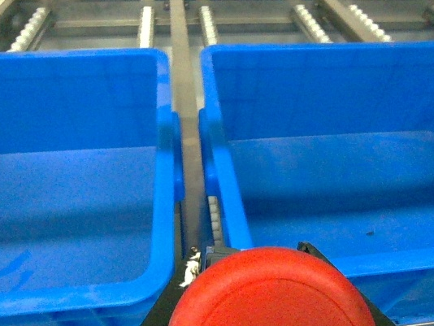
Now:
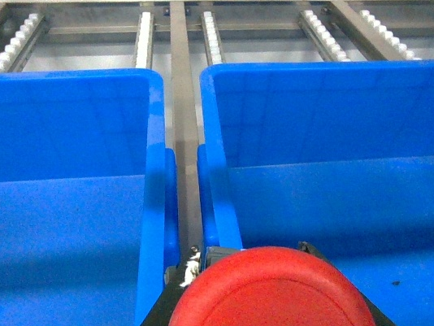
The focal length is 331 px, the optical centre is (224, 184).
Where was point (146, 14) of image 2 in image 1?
[147, 8]
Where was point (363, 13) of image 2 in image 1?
[351, 7]
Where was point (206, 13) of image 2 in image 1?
[203, 7]
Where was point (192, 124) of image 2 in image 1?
[192, 104]
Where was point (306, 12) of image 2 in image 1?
[298, 7]
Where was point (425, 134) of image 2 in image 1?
[399, 110]
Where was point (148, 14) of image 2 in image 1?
[149, 8]
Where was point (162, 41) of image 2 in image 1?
[162, 34]
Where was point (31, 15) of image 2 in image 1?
[38, 9]
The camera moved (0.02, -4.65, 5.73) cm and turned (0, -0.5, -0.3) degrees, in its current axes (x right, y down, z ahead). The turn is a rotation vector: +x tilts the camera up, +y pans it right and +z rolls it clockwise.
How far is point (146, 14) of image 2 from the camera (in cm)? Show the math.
Match in image 1: (147, 8)
Lens distortion: small
Corrected for the turn = (147, 8) rotated by (0, 0.5, 0.3) degrees = (151, 8)
Shift in y = 8 - 14 = -6 px, too small to triangulate
Depth ≈ 85.3 cm
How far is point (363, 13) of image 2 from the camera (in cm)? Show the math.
Match in image 1: (351, 7)
Lens distortion: small
Corrected for the turn = (351, 7) rotated by (0, 0.5, 0.3) degrees = (355, 7)
Shift in x = 355 - 363 = -8 px, too small to triangulate
Depth ≈ 92.0 cm
